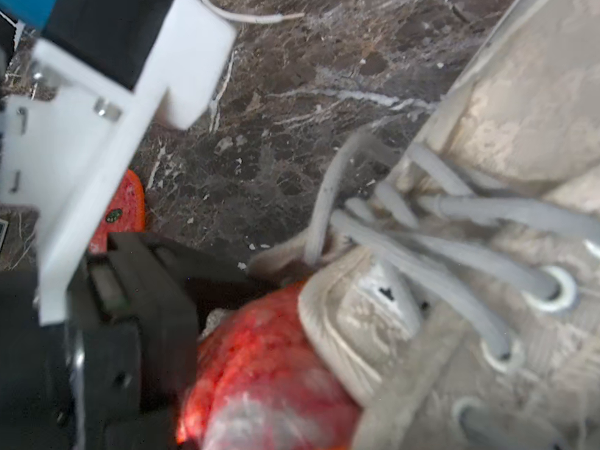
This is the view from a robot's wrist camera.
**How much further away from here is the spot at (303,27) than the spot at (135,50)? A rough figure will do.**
21 cm

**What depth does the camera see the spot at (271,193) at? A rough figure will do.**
27 cm

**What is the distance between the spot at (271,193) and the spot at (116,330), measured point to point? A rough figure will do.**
19 cm

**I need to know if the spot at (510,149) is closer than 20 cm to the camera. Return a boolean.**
true

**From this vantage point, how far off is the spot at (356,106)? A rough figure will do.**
26 cm

